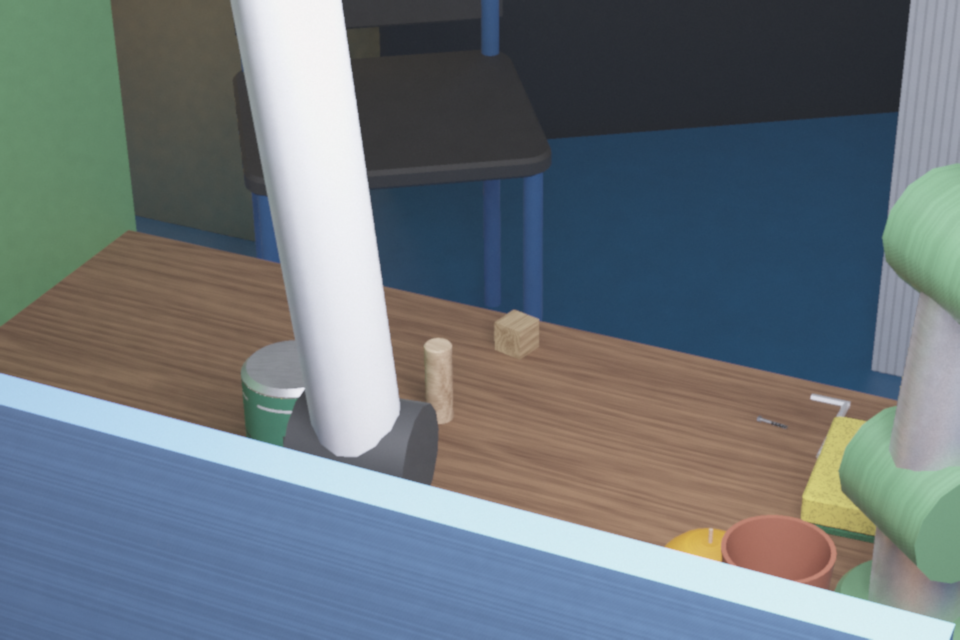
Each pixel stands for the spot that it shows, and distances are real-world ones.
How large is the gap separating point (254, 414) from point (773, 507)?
37.9 centimetres

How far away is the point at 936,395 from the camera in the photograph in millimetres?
1143

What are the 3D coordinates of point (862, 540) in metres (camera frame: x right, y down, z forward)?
(0.269, 0.155, 1.359)

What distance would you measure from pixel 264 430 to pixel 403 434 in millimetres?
284

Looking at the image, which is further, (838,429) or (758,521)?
(838,429)

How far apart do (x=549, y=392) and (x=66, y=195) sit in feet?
1.54

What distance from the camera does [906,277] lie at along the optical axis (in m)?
1.14

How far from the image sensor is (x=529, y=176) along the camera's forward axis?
275.3cm

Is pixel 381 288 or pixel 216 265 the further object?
pixel 216 265

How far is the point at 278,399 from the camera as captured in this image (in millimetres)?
1337

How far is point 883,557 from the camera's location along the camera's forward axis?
1214mm

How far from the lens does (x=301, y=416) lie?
1.11 meters

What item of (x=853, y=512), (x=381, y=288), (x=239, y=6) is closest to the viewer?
(x=239, y=6)

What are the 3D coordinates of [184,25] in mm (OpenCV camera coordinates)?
(-511, -510, 3346)

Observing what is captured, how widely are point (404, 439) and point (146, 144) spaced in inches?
98.93

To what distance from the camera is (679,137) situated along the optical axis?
387.7 cm

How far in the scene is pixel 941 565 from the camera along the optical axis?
1.18m
